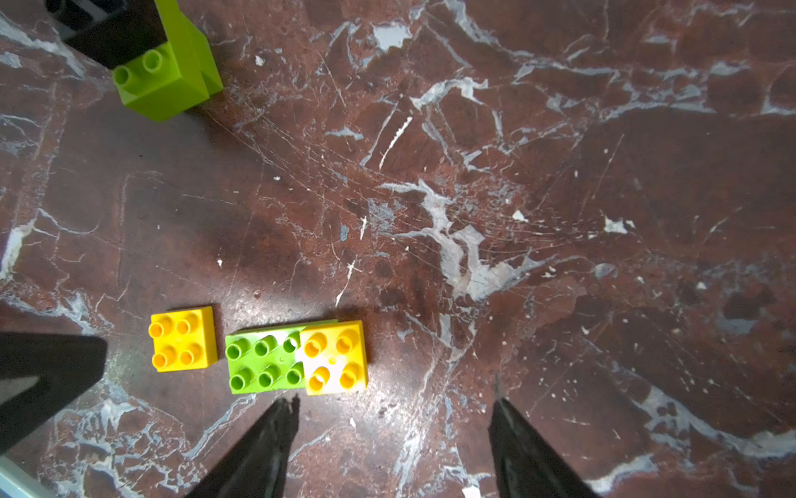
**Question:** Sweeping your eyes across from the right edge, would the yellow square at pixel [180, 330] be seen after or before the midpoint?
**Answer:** after

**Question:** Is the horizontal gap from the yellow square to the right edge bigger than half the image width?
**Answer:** yes

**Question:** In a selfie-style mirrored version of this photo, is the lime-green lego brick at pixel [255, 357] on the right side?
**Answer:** yes

